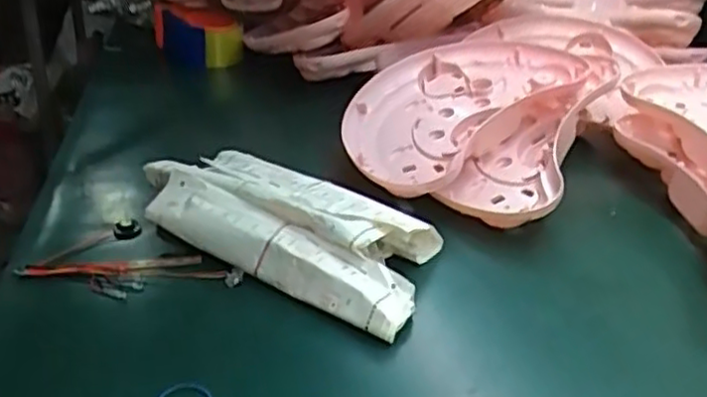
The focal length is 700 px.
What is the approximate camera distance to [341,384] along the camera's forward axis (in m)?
0.55

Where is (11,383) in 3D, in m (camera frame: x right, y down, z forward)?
(-0.289, 0.157, 0.597)

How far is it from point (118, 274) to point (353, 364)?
0.27 metres

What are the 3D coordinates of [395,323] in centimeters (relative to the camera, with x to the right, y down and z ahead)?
(3.7, 11.0, 61.7)

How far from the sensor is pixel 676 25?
1.05m

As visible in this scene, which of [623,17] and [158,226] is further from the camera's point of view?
[623,17]

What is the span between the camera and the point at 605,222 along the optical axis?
813 mm

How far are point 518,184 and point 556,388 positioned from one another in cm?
30.8

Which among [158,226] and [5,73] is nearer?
[158,226]

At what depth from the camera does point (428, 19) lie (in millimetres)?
1041

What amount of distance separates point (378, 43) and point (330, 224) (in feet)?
1.64

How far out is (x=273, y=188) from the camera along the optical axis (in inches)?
29.32

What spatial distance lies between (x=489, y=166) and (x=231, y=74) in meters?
0.41

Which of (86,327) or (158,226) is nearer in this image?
(86,327)

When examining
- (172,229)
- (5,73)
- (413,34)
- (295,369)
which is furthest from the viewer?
(5,73)

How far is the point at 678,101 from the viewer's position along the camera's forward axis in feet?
3.01

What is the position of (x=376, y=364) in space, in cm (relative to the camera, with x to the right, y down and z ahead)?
(1.9, 13.8, 58.2)

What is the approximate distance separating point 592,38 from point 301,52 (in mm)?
444

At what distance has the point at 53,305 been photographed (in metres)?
0.67

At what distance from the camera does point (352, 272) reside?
651 mm

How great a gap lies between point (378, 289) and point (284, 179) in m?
0.20

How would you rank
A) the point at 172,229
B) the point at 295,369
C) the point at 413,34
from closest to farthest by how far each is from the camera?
the point at 295,369 < the point at 172,229 < the point at 413,34

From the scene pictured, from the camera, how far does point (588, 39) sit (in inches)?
42.05
